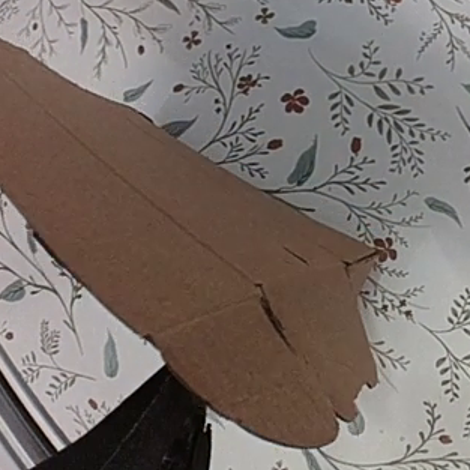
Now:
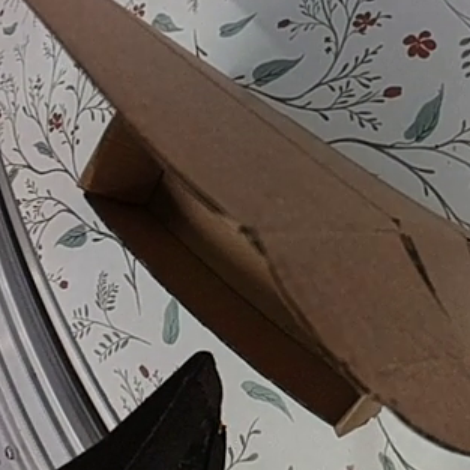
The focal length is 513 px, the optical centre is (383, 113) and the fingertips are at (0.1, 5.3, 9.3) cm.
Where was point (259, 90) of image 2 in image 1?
[161, 148]
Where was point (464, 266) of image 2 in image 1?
[340, 290]
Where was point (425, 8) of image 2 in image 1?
[298, 68]
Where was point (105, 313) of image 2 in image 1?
[51, 357]
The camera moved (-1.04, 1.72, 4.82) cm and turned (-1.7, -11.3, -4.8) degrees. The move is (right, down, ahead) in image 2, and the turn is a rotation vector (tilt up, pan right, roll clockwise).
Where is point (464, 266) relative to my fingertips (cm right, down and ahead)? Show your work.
Match in image 1: (340, 290)
Lens distortion: too large to triangulate
Depth by eye: about 20.9 cm
Right of the camera: about 3.4 cm
Down from the camera: about 6.5 cm
From the fingertips = (right, down, depth) - fingertips = (3.4, 6.5, 20.9) - (0.1, 5.3, 9.3) = (3.3, 1.2, 11.6) cm
Between the fingers? no
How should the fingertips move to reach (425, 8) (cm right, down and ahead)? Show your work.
Match in image 1: (298, 68)
Lens distortion: small
Without the rotation = (298, 68) rotated by (1.7, 11.3, 4.8) degrees = (404, 51)
Disparity in y = 51 - 8 = 43 px
Pixels from centre = 51 - 113 = -62 px
Depth = (focal length * move down - pixels from centre * move ahead) / disparity = (513 * 1.72 - (-62) * 4.82) / 43 = (882.36 - (-298.84)) / 43 = 1181.2 / 43 = 27.5 cm
Right of the camera = (x - centre x) * depth / focal length = (425 - 383) * 27.5 / 513 = 2.3 cm
Down from the camera = (y - centre y) * depth / focal length = (8 - 113) * 27.5 / 513 = -5.6 cm
From the fingertips = (right, down, depth) - fingertips = (2.3, -5.6, 27.5) - (0.1, 5.3, 9.3) = (2.2, -10.9, 18.2) cm
Between the fingers? no
